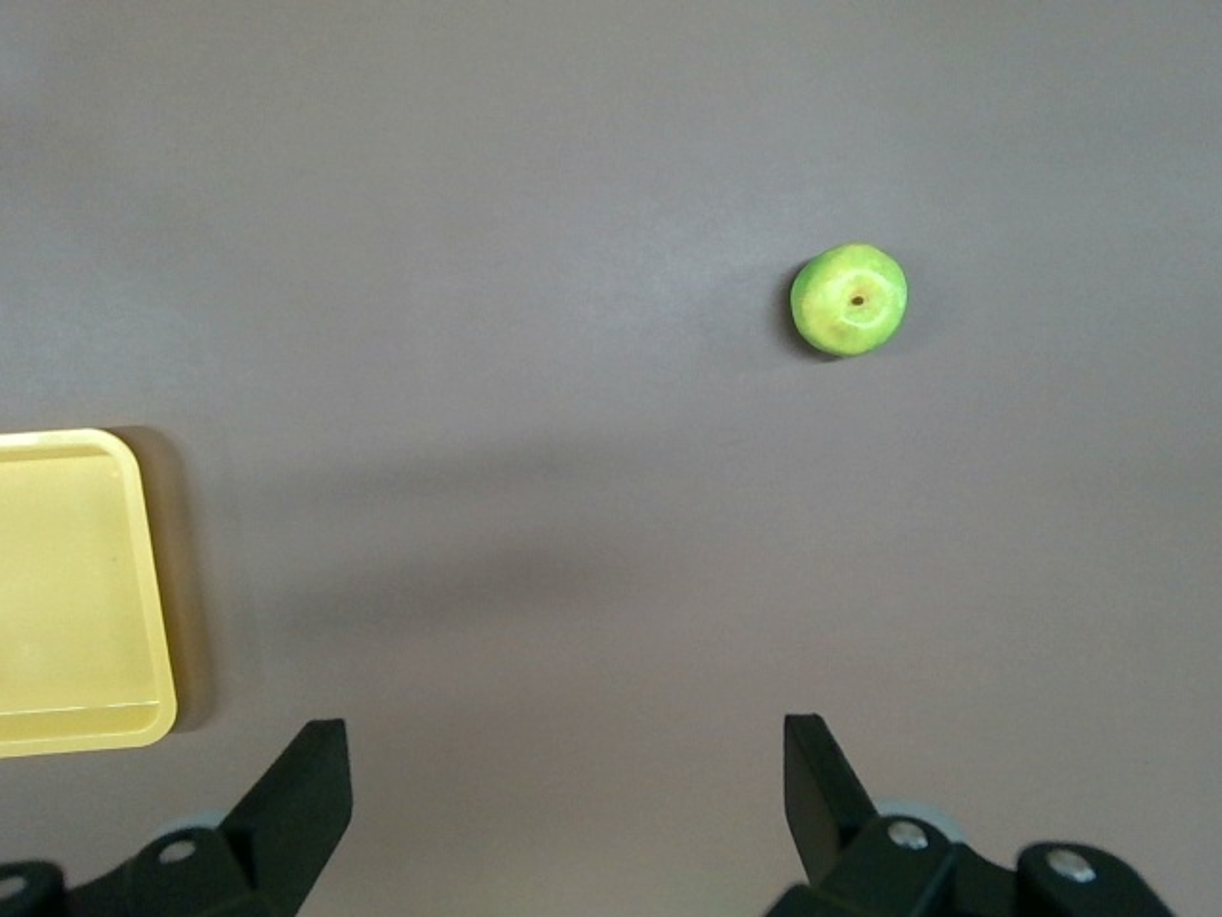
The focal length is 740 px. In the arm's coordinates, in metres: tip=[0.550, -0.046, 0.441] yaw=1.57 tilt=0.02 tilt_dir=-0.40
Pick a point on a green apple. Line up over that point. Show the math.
Green apple: at (850, 295)
Going straight down, the gripper lands at: (600, 463)
Error right in the image ~ 0.181 m
Error up in the image ~ 0.127 m
Image right, in the arm's axes = (cos(yaw), sin(yaw)) = (cos(1.57), sin(1.57)) = (0.001, 1.000)
Image up, in the arm's axes = (-sin(yaw), cos(yaw)) = (-1.000, 0.001)
Move = error right * image right + error up * image up = 0.181 * (0.001, 1.000) + 0.127 * (-1.000, 0.001) = (-0.127, 0.181) m
New position = tip + move = (0.550, -0.046) + (-0.127, 0.181) = (0.423, 0.135) m
Distance to move = sqrt((-0.127)**2 + 0.181**2) = 0.221 m
Lined up to begin with (within 0.02 m)? 0.221 >= 0.02, so no
